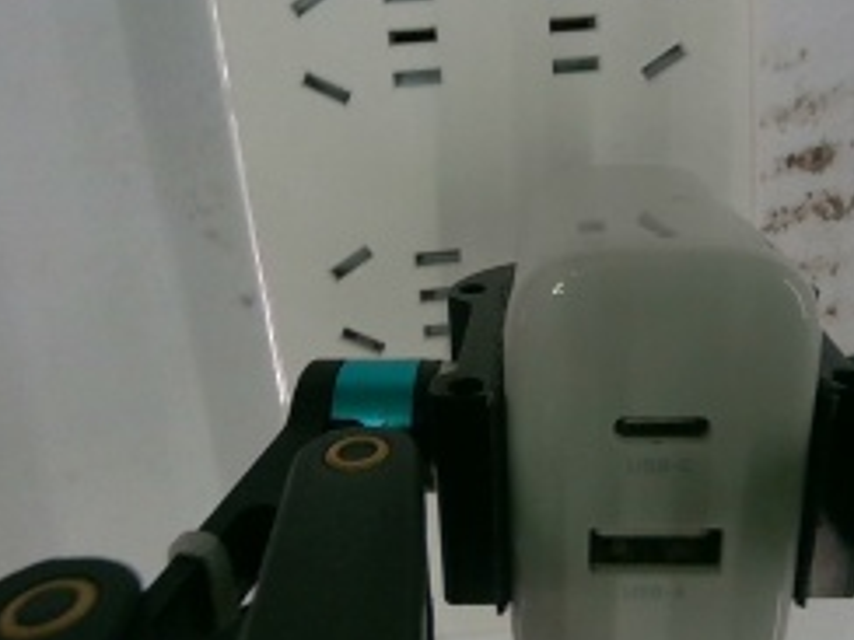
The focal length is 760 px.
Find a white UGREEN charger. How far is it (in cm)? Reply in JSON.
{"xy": [663, 326], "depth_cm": 7.2}
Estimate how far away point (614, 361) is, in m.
0.073
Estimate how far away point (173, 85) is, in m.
0.144
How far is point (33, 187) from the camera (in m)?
0.147
